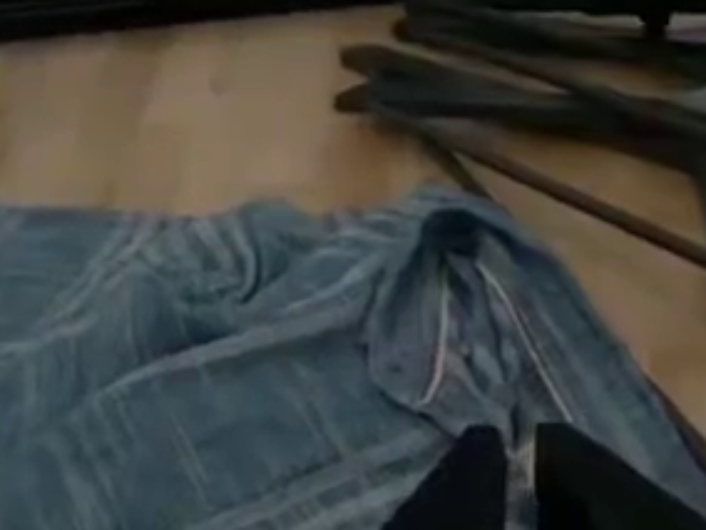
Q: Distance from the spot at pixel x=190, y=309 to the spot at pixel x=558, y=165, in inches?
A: 9.6 inches
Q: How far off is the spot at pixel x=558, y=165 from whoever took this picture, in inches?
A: 19.1 inches
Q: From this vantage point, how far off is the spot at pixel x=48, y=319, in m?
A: 0.450 meters
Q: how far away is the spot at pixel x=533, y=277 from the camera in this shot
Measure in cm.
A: 37.5 centimeters
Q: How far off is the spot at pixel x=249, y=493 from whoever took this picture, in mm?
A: 313 millimeters
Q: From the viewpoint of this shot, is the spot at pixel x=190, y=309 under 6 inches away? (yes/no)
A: No
